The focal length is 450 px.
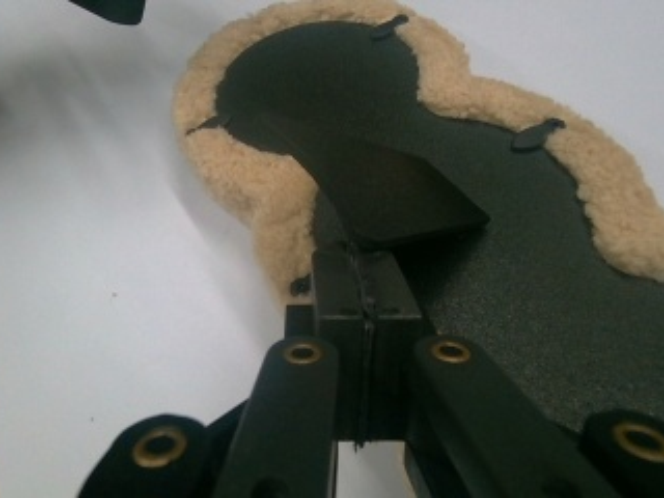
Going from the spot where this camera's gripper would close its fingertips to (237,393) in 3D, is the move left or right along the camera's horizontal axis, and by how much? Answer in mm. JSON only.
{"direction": "left", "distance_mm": 36}

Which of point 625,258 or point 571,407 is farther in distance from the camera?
point 625,258

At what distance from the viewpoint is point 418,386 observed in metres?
0.069

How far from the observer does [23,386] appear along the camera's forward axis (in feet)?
0.535

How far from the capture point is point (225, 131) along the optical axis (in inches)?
7.14

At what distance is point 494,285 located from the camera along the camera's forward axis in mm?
138

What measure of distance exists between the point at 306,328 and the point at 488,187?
3.81 inches

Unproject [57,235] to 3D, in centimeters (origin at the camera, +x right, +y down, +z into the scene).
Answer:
(-12.5, -0.6, 19.9)

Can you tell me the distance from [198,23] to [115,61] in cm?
5.5

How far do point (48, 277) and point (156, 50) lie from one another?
15.1 centimetres

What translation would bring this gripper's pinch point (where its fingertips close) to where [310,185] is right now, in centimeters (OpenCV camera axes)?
(-1.1, -2.9, 4.8)

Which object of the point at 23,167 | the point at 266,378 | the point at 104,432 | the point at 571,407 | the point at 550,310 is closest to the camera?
the point at 266,378

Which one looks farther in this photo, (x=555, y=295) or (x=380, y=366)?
(x=555, y=295)

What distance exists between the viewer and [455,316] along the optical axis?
4.58 inches

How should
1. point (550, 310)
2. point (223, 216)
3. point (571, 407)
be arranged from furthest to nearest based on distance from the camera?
1. point (223, 216)
2. point (550, 310)
3. point (571, 407)

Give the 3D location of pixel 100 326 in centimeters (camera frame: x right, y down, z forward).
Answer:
(-9.1, 3.1, 17.3)

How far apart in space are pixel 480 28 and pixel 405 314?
0.719ft

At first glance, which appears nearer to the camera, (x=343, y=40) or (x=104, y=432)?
(x=104, y=432)

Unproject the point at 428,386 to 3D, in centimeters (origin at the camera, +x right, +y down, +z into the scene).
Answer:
(1.4, 2.0, 6.6)

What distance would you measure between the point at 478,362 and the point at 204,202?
158 millimetres

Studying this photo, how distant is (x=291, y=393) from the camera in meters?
0.063

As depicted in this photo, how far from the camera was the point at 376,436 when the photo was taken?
8.1 cm

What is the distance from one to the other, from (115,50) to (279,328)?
214 millimetres

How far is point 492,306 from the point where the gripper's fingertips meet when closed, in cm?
4.9

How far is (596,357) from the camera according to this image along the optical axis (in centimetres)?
12.4

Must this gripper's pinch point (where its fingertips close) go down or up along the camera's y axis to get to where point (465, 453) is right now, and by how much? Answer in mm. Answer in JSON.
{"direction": "down", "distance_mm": 18}

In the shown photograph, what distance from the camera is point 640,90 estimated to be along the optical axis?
211 millimetres
